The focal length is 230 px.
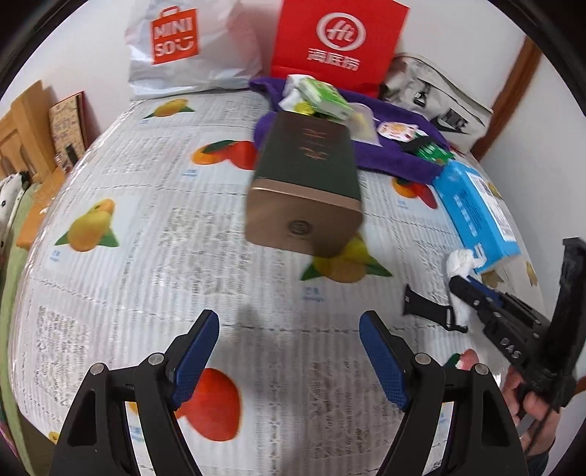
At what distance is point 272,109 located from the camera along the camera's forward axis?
27.5 cm

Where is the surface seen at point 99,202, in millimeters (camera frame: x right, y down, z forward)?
(-201, -55, 171)

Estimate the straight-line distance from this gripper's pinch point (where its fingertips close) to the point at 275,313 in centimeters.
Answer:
3.0

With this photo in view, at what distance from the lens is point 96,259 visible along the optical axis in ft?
0.47

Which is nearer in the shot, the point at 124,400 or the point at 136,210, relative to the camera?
the point at 124,400

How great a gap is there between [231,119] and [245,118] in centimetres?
2.0

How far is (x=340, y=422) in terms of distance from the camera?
0.412ft

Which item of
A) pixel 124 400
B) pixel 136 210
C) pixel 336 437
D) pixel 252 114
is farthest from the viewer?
pixel 252 114

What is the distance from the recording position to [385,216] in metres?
0.23

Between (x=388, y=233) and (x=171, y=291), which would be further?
(x=388, y=233)

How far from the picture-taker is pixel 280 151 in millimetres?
152

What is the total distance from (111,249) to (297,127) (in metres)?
0.20

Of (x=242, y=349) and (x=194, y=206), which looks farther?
(x=194, y=206)

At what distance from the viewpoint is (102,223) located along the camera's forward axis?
0.16 m

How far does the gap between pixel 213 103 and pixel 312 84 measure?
0.17 meters

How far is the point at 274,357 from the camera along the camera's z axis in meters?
0.14

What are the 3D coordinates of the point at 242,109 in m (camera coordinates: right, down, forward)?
(-0.072, -0.224, 0.291)

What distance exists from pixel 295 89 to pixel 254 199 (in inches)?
9.58

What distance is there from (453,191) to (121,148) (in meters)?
0.46

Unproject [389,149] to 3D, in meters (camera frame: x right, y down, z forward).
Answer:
(0.125, -0.131, 0.240)

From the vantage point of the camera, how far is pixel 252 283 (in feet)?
0.54

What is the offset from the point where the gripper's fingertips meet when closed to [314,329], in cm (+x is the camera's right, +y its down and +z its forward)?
(1.9, 2.0, 2.6)

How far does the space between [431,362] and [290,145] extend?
0.537 ft

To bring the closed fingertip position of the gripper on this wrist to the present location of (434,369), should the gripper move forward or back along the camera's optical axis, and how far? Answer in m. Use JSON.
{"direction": "back", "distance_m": 0.069}

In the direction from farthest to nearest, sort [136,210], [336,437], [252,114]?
1. [252,114]
2. [136,210]
3. [336,437]

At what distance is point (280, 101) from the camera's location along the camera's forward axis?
0.891 feet

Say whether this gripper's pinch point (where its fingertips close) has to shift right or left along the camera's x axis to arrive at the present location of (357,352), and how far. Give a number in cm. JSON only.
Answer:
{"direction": "right", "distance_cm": 5.2}
